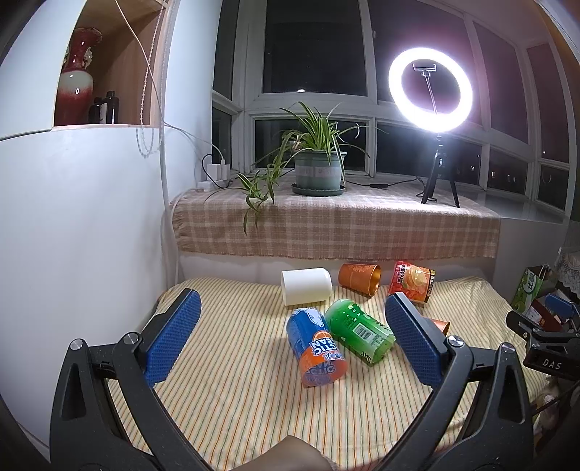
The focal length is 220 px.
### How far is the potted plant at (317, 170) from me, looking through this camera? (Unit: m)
0.545

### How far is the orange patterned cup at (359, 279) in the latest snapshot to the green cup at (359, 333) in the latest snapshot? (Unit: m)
0.169

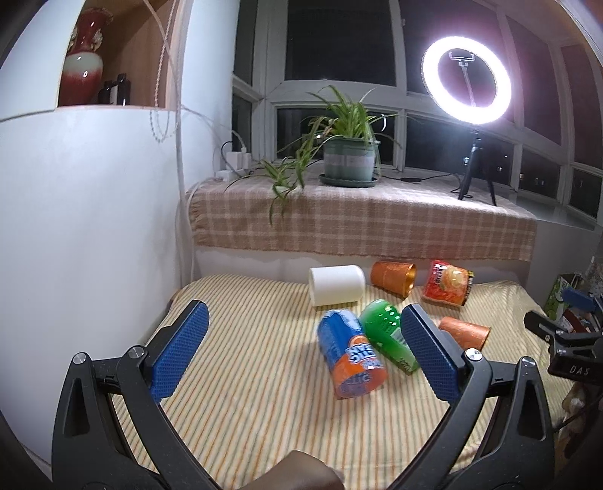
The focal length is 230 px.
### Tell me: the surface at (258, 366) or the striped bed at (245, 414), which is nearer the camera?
striped bed at (245, 414)

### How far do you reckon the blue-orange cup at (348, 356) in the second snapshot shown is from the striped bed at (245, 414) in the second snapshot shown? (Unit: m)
0.146

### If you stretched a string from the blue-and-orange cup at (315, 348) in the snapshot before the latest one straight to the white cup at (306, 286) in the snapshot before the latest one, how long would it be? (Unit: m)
0.163

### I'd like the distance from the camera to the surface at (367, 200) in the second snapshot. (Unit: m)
0.442

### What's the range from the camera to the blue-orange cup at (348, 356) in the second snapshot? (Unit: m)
0.244

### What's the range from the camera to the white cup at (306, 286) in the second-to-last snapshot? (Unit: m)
0.420

